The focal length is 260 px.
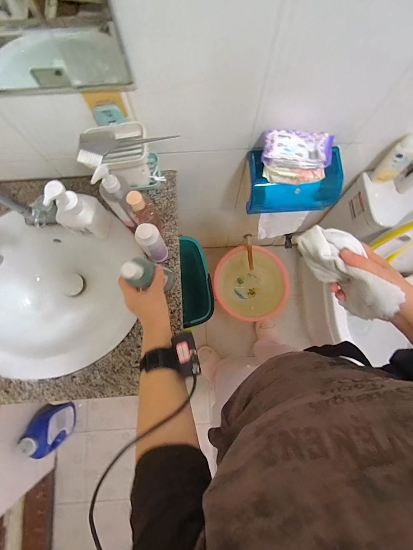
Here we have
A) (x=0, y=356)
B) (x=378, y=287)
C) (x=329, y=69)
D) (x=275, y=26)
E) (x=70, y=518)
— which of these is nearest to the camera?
(x=378, y=287)

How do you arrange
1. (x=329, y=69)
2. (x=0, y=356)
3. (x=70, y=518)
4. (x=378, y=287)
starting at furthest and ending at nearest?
(x=70, y=518) → (x=0, y=356) → (x=329, y=69) → (x=378, y=287)

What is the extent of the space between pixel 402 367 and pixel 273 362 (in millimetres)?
185

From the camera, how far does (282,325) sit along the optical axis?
1.318 m

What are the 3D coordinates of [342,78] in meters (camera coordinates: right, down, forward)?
(0.282, -0.406, 0.544)

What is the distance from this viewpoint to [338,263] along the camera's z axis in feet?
1.212

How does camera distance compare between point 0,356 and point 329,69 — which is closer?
point 329,69

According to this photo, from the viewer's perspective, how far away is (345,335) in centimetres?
99.6

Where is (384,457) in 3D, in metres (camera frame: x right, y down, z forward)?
(0.130, 0.133, 0.191)

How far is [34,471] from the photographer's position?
108.0cm

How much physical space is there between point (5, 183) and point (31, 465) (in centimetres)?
110.0

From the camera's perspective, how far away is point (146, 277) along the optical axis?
0.496 m

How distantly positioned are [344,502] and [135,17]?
57.7 cm

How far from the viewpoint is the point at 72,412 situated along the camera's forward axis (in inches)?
48.56

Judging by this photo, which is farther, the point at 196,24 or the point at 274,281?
the point at 274,281

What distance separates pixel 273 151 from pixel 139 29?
0.317 meters

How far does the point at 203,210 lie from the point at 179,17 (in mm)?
824

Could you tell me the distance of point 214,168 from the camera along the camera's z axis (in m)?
1.067

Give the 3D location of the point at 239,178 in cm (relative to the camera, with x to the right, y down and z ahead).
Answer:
(9.9, -29.5, 79.9)

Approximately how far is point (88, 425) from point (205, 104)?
146.5cm

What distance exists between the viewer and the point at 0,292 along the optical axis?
0.681 meters

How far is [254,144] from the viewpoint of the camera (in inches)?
25.34

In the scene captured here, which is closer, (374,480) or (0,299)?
(374,480)
